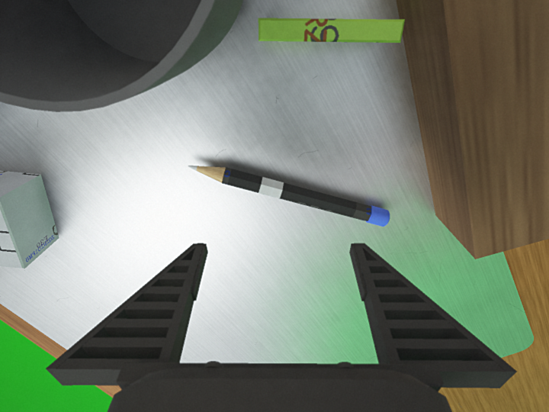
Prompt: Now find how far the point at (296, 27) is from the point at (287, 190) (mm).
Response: 83 mm

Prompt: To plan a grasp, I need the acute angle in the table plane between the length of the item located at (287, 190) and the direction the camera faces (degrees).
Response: 75°

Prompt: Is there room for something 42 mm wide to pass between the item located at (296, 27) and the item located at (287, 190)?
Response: yes

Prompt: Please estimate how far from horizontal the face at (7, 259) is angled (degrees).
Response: 0°

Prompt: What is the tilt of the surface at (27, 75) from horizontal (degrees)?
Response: 89°

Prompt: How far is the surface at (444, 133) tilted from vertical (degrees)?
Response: 0°

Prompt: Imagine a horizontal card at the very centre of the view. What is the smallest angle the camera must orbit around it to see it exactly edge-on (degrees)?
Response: 62°

